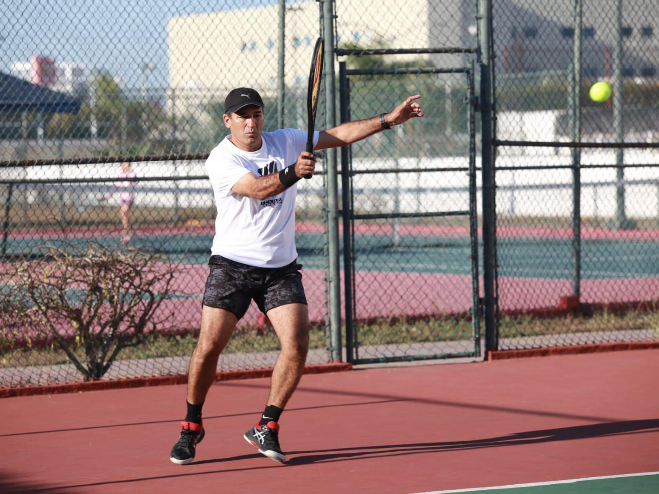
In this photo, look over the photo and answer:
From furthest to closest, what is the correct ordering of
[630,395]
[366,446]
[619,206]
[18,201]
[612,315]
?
[18,201]
[619,206]
[612,315]
[630,395]
[366,446]

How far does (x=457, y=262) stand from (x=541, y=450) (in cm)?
2026

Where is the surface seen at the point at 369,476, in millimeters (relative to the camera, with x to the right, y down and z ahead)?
(207, 1188, 9045)

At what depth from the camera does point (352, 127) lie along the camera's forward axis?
1000 cm

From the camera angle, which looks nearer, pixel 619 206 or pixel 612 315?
pixel 612 315

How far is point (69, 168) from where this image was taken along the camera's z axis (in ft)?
116

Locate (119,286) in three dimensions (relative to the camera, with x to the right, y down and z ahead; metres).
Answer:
(-1.62, 0.31, 13.45)

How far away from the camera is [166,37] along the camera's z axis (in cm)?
1466

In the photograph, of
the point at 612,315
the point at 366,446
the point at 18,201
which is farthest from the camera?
the point at 18,201

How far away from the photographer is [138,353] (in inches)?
617

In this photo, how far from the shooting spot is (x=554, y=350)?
15.3 metres

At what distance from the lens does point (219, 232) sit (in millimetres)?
9838

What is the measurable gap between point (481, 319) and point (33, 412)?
711cm

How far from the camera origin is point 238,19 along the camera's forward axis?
17.9m

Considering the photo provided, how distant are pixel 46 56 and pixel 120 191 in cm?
1922

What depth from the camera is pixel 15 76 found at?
744 inches

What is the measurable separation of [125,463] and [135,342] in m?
4.90

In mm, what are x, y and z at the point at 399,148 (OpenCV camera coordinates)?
(1756, -2443, 43499)

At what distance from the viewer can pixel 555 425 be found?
1104 cm

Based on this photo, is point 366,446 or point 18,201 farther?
point 18,201

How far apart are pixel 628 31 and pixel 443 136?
2774 centimetres

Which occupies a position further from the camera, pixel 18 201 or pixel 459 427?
pixel 18 201

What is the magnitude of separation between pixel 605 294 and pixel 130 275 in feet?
32.5
